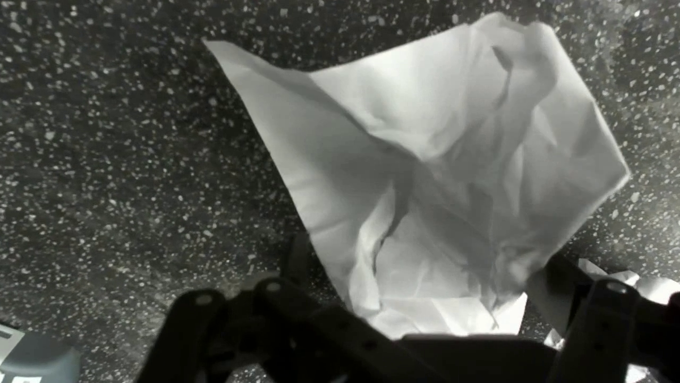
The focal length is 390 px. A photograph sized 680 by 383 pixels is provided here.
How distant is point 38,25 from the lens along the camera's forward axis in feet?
0.469

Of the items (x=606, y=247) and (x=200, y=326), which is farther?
(x=606, y=247)

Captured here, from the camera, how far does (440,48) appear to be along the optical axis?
15.1 cm

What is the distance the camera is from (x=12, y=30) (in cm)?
14.4

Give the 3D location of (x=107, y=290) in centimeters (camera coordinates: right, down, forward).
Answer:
(-12.6, 5.2, 21.0)

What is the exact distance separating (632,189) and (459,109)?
101 mm

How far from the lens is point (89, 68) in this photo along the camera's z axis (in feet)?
0.497

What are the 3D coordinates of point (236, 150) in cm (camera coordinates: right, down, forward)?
(-4.6, -1.9, 17.1)

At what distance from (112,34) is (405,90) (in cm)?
11.3

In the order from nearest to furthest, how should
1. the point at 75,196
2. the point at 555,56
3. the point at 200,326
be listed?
the point at 200,326 < the point at 555,56 < the point at 75,196

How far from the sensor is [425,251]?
192mm

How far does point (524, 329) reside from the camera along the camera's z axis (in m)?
0.238

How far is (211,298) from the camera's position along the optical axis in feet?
0.342

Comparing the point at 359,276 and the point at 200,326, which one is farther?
the point at 359,276

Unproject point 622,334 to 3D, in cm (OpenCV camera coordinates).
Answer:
(6.1, 3.1, 8.5)

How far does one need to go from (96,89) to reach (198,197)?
0.060m

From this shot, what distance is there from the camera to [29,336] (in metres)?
0.223

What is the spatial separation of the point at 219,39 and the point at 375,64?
6.0cm

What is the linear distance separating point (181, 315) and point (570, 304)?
112 mm

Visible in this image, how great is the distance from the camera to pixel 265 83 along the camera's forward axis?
15.6 cm

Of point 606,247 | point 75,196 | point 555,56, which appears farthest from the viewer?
point 606,247

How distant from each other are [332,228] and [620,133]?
136 millimetres

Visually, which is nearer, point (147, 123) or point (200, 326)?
point (200, 326)
